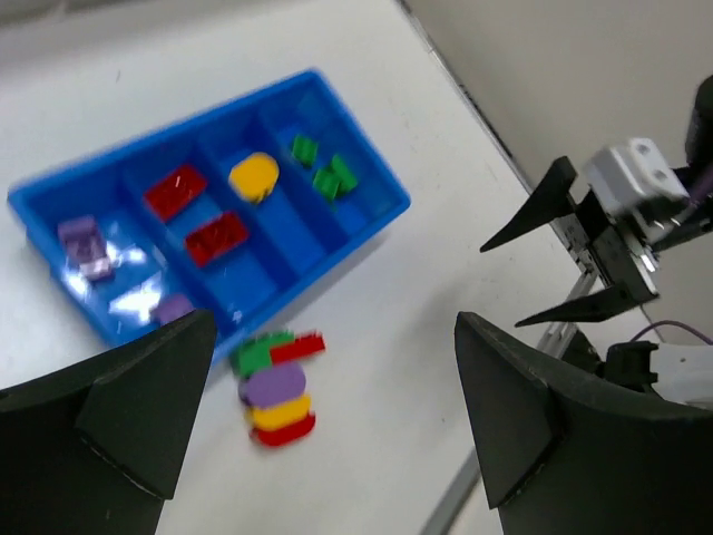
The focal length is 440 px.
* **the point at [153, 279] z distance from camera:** 433 mm
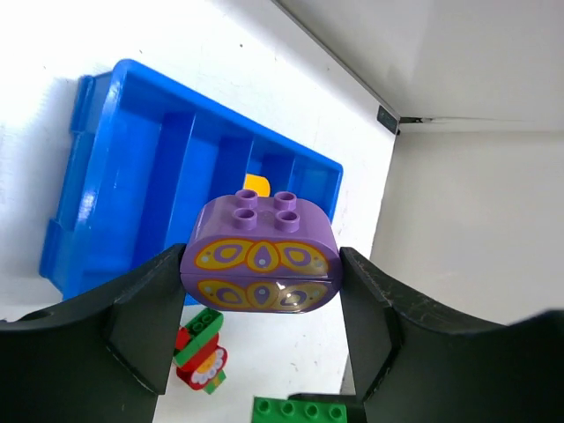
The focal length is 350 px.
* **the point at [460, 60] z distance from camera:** 548 mm
